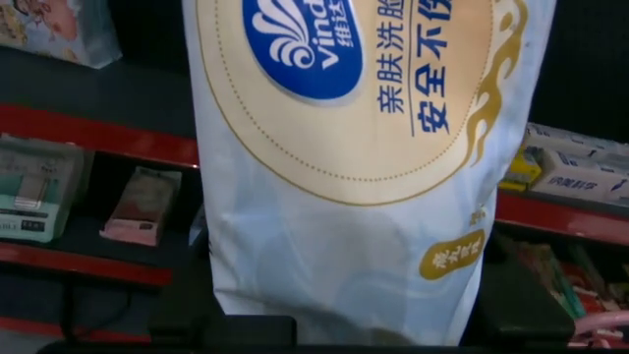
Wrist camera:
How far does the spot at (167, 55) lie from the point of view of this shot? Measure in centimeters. 52 centimeters, roughly.
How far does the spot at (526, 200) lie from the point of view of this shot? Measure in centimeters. 43 centimeters, roughly.
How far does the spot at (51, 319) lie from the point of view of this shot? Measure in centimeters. 97 centimeters, roughly.
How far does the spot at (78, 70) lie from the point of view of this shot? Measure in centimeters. 47 centimeters, roughly.
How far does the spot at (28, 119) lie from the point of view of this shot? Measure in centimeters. 40 centimeters, roughly.
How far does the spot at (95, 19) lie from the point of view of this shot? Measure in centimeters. 45 centimeters, roughly.
